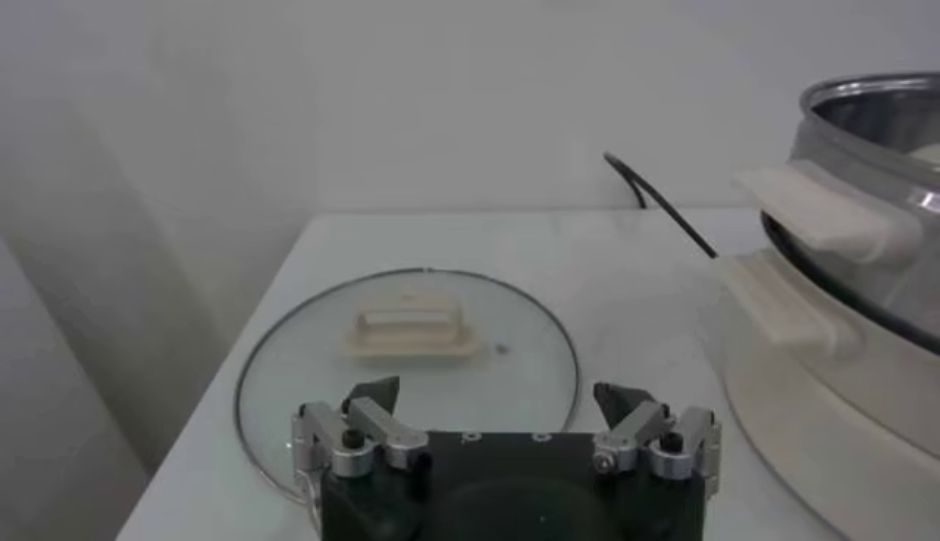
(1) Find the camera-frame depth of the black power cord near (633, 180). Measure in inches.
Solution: About 24.7 inches.
